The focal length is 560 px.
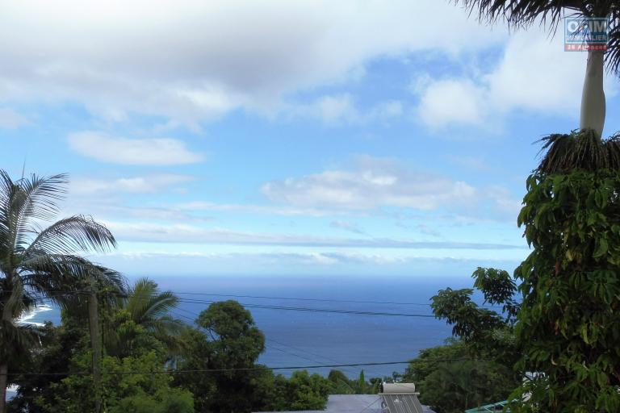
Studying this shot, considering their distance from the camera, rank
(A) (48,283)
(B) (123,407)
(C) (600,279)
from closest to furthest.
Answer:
(C) (600,279)
(A) (48,283)
(B) (123,407)

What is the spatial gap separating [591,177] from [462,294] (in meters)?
2.06

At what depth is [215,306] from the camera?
2327 centimetres

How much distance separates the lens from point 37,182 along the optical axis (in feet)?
35.6

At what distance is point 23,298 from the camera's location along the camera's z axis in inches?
420

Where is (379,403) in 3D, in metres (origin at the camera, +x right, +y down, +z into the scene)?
(2.25, 6.35, 18.03)

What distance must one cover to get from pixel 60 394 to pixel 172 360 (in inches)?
341

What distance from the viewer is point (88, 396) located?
1504 centimetres

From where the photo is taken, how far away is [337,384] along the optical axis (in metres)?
31.5

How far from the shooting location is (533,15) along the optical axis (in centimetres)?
600

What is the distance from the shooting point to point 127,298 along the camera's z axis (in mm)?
11500

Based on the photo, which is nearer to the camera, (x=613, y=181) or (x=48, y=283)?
(x=613, y=181)

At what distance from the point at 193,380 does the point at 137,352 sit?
540cm

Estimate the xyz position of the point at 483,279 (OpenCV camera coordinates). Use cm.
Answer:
(191, 80, 617)

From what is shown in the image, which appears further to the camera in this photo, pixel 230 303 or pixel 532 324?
pixel 230 303

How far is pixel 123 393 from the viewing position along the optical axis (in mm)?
15414

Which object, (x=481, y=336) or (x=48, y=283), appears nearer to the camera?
(x=481, y=336)

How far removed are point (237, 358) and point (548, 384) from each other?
18.9m

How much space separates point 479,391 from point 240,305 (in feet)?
33.9

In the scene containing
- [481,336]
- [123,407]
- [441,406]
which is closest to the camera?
[481,336]

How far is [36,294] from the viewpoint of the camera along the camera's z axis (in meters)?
10.7

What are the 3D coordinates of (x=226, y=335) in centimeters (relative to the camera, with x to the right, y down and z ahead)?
(-342, 530, 2295)

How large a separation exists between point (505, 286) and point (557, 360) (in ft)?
4.15
